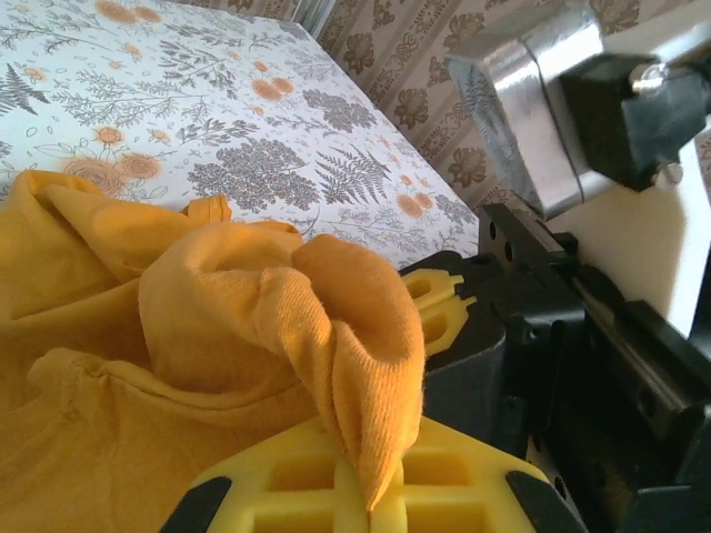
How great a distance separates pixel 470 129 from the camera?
69.0 cm

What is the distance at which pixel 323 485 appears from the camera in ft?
0.237

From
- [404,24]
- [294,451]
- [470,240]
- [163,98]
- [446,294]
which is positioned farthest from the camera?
[404,24]

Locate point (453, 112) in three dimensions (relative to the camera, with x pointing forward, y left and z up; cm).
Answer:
(69.7, -15.3, 25.0)

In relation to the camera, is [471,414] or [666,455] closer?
[666,455]

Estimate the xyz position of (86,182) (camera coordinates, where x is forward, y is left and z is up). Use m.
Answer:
(0.283, 0.181, 0.056)

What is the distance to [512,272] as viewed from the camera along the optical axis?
12.4 cm

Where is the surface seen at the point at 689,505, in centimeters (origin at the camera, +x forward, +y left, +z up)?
(9.3, -7.1, -5.2)

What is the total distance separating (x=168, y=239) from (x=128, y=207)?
0.094 feet

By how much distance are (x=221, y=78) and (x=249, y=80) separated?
0.040m

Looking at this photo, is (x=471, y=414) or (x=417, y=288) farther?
(x=417, y=288)

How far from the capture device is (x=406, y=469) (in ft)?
0.236

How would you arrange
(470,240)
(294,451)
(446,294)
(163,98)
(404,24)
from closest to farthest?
(294,451)
(446,294)
(163,98)
(470,240)
(404,24)

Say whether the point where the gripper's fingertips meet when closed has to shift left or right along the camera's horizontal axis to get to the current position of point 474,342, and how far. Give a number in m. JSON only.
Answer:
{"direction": "right", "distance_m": 0.026}

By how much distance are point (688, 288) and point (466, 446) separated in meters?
0.071

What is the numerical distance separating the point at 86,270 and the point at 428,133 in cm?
60.9

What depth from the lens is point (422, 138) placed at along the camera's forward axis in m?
0.745

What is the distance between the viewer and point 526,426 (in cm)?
12.4

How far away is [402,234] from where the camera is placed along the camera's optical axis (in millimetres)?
527

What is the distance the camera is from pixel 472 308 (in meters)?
0.117

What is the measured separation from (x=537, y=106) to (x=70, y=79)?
1.457 ft

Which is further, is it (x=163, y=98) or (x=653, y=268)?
(x=163, y=98)

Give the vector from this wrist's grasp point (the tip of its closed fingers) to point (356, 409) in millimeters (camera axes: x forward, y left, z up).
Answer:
(-23, 2, 11)

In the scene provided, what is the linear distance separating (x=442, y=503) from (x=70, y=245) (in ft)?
0.829

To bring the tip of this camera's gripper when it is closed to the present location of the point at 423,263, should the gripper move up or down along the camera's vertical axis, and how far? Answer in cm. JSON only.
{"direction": "up", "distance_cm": 3.6}

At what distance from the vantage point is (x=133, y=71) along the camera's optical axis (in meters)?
0.440

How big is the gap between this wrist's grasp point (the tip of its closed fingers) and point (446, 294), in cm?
4.9
